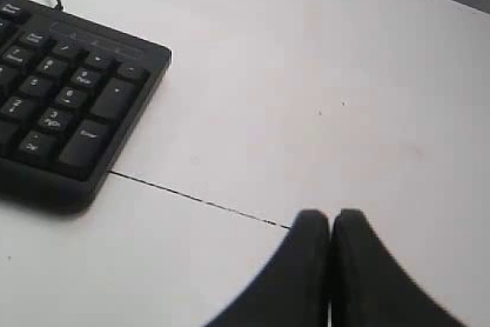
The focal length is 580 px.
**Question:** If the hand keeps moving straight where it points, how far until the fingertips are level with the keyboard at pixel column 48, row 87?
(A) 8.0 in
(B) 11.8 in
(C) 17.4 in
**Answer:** A

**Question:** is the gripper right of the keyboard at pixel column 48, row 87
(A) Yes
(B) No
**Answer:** A

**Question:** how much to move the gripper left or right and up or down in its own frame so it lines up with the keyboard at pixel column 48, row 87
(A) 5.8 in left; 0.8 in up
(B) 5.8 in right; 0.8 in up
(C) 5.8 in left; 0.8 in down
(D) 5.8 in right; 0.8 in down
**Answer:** C

